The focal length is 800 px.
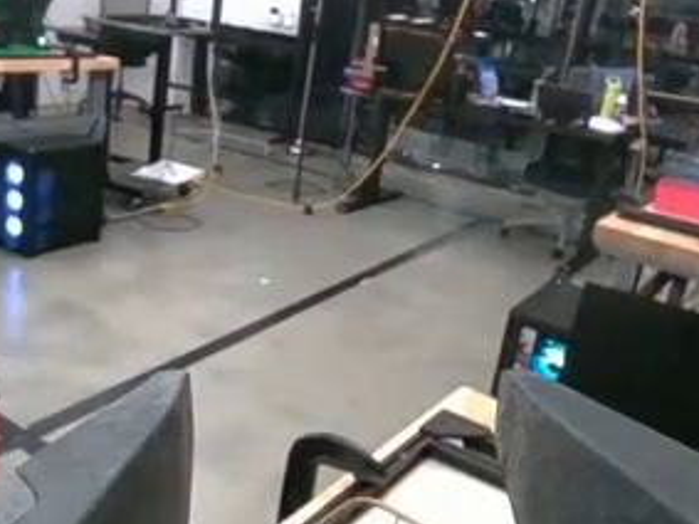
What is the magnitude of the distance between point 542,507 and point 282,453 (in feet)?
7.905

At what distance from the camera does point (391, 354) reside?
3.246 m

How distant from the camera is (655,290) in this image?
2118 millimetres

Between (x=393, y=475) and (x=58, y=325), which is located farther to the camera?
(x=58, y=325)

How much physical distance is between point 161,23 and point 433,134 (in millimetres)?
2053

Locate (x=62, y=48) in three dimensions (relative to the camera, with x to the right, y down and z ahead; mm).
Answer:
(-1307, -973, 3537)

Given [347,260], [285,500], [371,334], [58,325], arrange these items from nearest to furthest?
[285,500] < [58,325] < [371,334] < [347,260]

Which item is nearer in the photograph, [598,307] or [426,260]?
[598,307]

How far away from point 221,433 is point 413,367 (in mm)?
982

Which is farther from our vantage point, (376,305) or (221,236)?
(221,236)

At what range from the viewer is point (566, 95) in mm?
4925

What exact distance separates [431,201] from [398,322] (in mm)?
2221

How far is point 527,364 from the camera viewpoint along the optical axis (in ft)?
8.112

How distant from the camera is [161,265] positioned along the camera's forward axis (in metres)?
3.723

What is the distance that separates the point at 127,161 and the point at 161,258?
61.15 inches

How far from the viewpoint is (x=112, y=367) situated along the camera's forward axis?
8.970 ft

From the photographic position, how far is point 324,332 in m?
3.342

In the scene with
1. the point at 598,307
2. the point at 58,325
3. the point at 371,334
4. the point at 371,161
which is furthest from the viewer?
the point at 371,161

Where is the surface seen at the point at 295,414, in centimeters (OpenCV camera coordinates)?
(-18.7, 50.5, 265.2)

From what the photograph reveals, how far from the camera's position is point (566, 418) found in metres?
0.090

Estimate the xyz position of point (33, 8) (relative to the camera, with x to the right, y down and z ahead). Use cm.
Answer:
(-142.2, -113.7, 347.4)

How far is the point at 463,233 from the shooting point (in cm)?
504.3

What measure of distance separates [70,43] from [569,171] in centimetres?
320.8
